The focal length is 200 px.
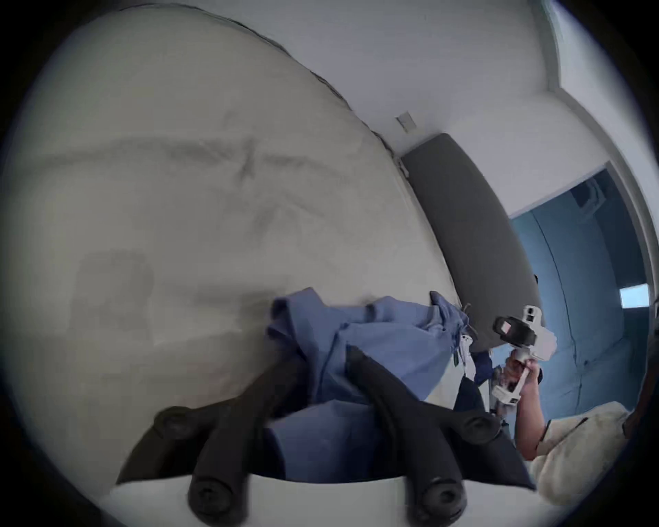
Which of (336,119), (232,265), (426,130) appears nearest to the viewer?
(232,265)

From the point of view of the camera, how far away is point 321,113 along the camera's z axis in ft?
1.234

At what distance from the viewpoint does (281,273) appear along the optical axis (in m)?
0.125

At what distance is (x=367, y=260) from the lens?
23.2 centimetres

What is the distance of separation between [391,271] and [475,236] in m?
1.012

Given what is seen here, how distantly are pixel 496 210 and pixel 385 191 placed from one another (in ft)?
3.003

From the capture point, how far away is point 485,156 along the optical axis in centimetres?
94.6

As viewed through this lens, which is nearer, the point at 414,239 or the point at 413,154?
the point at 414,239

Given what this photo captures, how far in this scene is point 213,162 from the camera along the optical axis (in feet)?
0.359

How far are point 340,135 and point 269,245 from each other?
0.405 m

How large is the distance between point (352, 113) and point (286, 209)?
43.89 inches

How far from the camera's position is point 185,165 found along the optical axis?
92 mm

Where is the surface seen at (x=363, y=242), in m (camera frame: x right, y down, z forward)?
(0.044, -0.027, 0.245)

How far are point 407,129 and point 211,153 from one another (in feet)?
5.066

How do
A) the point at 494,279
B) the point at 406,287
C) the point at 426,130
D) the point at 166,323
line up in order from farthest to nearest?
1. the point at 426,130
2. the point at 494,279
3. the point at 406,287
4. the point at 166,323

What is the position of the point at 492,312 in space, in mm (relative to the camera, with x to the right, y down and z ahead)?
(880, 262, 792)

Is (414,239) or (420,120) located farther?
(420,120)

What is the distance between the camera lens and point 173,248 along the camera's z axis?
0.250 feet

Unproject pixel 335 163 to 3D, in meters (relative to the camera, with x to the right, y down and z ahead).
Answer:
(0.010, -0.164, 0.289)

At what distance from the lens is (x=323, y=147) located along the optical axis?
0.277 metres

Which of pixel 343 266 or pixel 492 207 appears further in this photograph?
pixel 492 207

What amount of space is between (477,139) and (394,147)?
686 mm

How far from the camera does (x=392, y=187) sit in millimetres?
595
